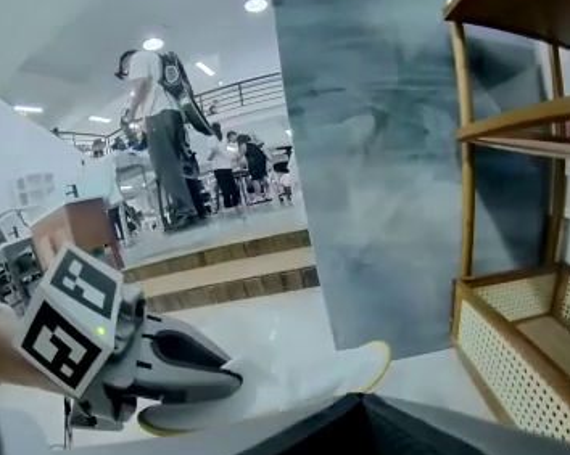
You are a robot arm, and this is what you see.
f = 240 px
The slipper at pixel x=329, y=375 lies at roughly twenty-three centimetres from the camera.
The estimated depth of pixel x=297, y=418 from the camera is seven centimetres.
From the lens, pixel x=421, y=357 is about forty-four centimetres away.
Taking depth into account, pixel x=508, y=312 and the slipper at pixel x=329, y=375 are forty-five centimetres apart.
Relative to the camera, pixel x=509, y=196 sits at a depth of thirty-five centimetres.
